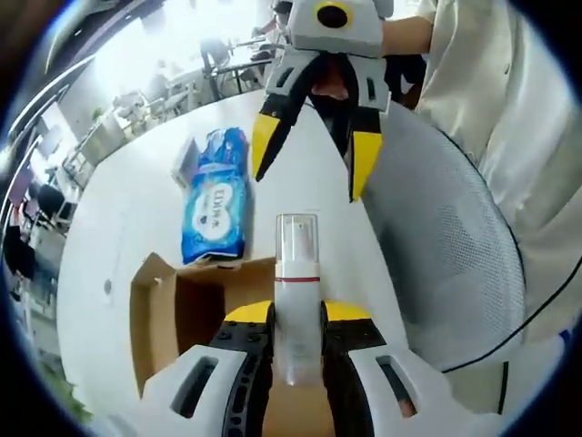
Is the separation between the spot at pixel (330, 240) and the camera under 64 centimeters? Yep.
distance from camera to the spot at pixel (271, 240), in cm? 30.5
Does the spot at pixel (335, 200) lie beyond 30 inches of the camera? Nope.
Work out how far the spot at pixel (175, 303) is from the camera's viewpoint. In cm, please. 17.3
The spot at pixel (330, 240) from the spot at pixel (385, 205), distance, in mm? 123
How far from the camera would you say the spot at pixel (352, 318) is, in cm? 8.2
